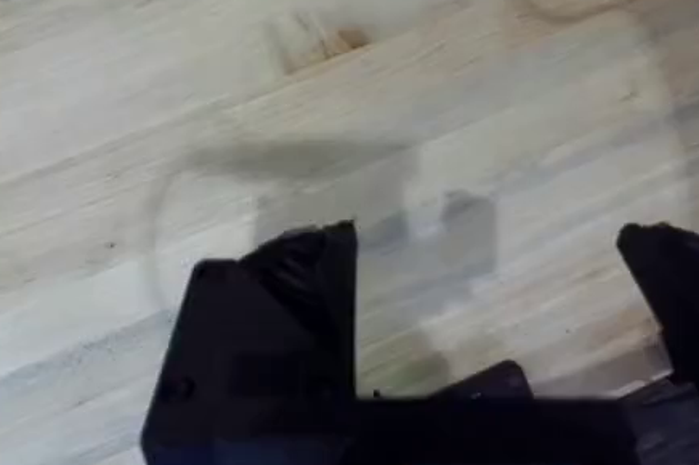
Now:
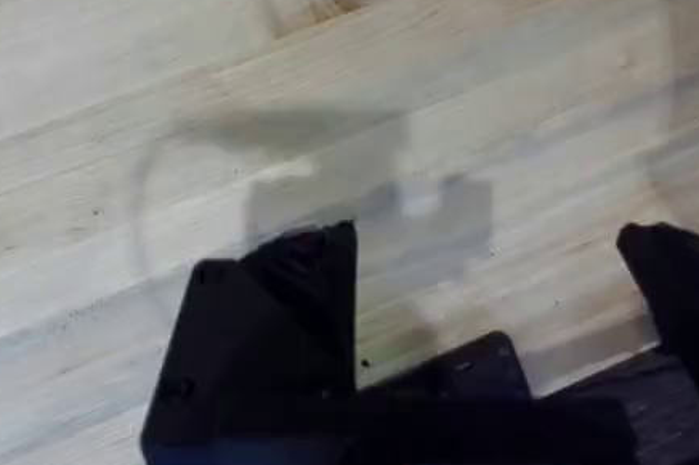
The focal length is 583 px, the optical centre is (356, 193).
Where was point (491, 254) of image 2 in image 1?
[501, 282]
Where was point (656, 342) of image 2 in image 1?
[669, 369]
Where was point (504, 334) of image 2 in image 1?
[515, 363]
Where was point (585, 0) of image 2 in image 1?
[587, 33]
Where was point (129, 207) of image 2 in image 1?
[144, 240]
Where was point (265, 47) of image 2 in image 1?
[276, 83]
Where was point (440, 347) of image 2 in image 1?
[451, 376]
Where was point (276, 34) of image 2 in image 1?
[286, 70]
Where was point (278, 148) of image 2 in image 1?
[289, 180]
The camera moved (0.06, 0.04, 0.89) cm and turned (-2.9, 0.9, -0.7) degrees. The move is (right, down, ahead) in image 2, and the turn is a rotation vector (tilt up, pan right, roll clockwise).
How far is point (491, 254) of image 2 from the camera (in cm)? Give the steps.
In image 1: (501, 282)
Lens distortion: small
With the camera's turn undone = (501, 282) rotated by (2.9, -0.9, 0.7) degrees = (490, 253)
Parallax in x = 490 - 491 = -1 px, too small to triangulate
Depth by eye ≈ 48.8 cm
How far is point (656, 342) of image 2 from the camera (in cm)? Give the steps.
In image 1: (669, 369)
Lens distortion: small
With the camera's turn undone = (669, 369) rotated by (2.9, -0.9, 0.7) degrees = (651, 340)
Parallax in x = 651 - 656 = -5 px, too small to triangulate
Depth by eye ≈ 51.0 cm
